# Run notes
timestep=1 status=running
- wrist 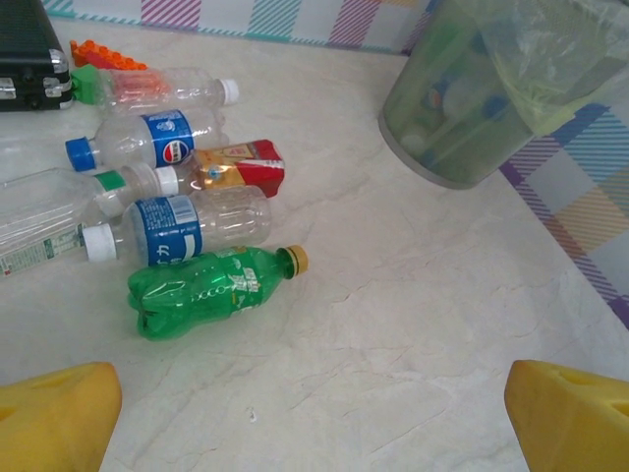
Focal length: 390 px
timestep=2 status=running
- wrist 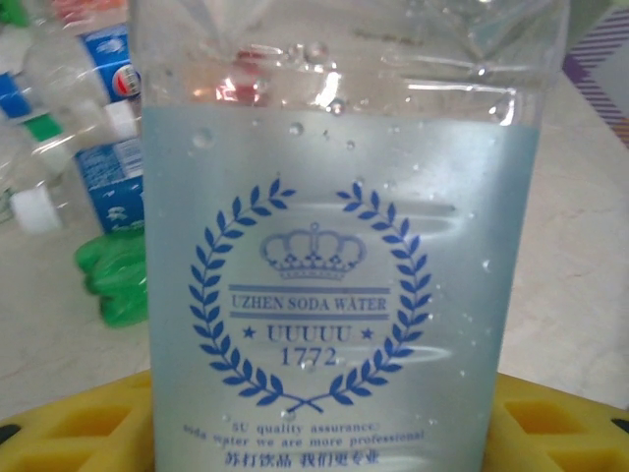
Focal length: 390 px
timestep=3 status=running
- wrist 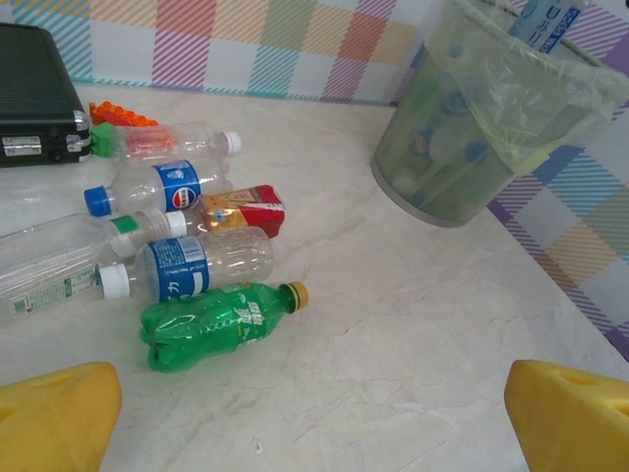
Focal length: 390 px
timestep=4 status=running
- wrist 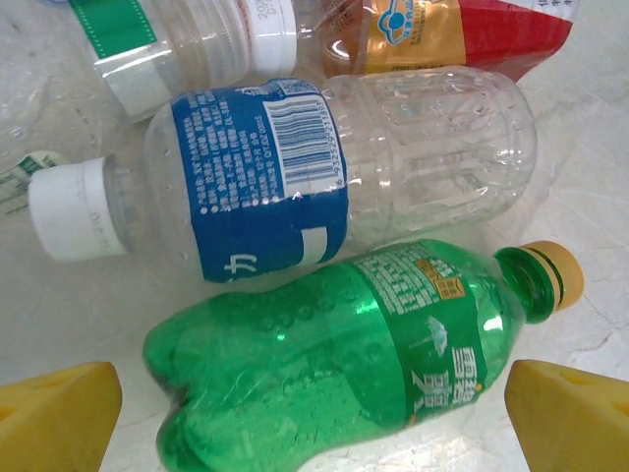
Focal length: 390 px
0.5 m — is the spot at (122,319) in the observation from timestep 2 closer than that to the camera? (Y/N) Y.
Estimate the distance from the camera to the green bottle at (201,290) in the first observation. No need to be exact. 0.31 m.
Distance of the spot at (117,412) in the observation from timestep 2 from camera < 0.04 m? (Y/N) N.
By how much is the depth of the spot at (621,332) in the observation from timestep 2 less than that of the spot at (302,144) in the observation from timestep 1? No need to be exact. 0.15 m.
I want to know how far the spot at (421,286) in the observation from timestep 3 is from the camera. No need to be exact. 0.54 m.
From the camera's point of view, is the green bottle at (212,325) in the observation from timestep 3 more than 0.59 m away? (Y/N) N.
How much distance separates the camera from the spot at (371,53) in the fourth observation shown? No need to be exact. 0.14 m.
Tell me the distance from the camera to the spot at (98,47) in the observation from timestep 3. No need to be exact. 0.56 m.
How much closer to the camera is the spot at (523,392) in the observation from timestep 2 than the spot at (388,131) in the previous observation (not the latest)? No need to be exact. 0.57 m.
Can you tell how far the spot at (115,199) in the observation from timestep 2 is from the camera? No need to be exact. 0.25 m.
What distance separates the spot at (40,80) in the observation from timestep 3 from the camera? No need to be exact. 0.43 m.
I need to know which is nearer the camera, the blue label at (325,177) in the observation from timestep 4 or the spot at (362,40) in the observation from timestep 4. The blue label at (325,177) in the observation from timestep 4.
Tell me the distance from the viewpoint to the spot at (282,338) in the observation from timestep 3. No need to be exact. 0.41 m.
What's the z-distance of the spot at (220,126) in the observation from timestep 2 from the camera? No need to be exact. 0.04 m.
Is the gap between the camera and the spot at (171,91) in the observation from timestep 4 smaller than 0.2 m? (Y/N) Y.
